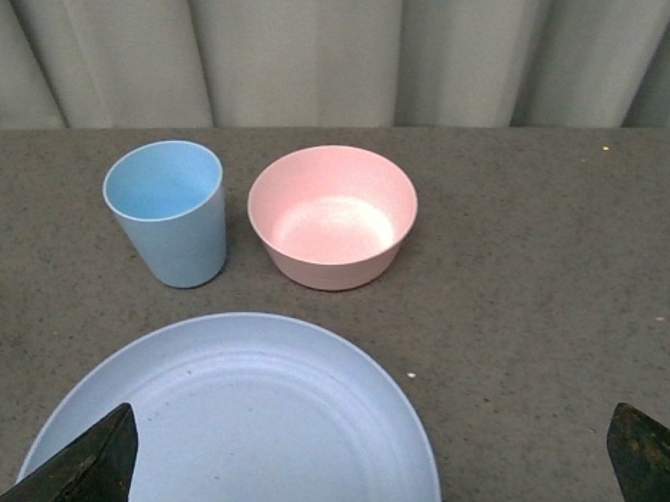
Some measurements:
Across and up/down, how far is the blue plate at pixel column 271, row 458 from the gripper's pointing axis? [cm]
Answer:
The gripper should go 3.3 cm to the left and 17.9 cm down.
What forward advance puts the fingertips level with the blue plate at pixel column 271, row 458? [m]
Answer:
Looks like 0.161 m.
